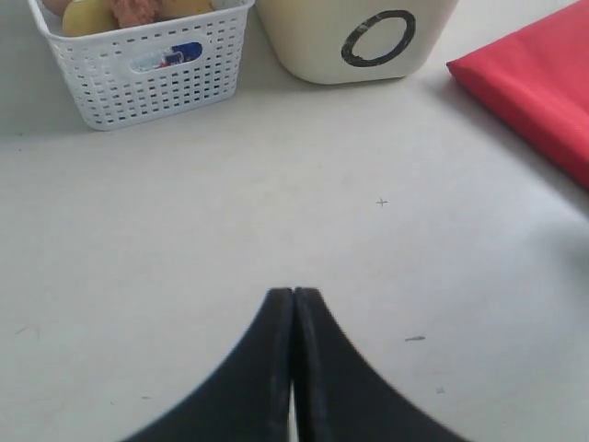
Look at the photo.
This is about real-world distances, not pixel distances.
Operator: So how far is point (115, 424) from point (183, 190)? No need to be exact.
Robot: 15cm
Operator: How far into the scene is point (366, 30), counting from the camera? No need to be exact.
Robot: 36cm
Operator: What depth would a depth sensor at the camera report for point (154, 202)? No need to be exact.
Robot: 32cm
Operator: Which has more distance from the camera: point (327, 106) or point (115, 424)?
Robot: Point (327, 106)
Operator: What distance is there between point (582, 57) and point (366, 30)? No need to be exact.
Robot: 25cm
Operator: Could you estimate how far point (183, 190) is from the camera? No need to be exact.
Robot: 33cm
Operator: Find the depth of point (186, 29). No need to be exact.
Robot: 31cm
